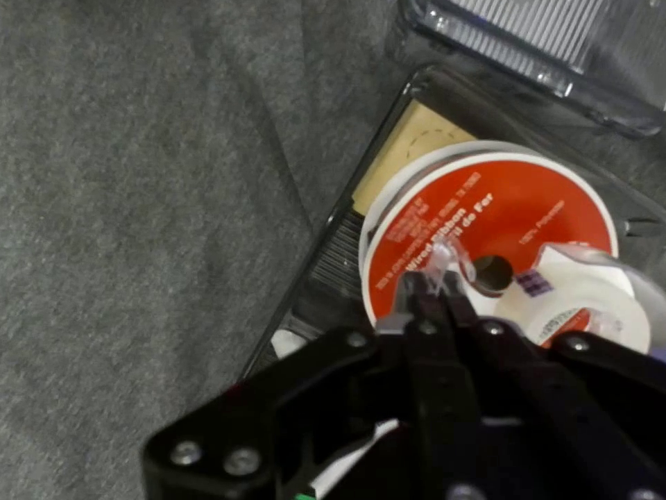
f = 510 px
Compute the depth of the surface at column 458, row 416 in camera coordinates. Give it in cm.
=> I'd estimate 8.8 centimetres.
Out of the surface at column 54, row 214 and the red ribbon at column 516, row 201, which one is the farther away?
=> That's the surface at column 54, row 214.
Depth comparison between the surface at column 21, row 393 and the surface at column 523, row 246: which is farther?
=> Probably the surface at column 21, row 393.
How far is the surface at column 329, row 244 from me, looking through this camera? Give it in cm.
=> Somewhere near 24.1 centimetres.
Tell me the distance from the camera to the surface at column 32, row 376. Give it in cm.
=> 24.0 centimetres from the camera.
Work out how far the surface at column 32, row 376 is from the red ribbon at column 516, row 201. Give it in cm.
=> It's about 22.8 centimetres.
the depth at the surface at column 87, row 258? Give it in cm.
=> Close to 23.5 centimetres.
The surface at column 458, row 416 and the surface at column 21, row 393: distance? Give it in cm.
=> 23.0 centimetres
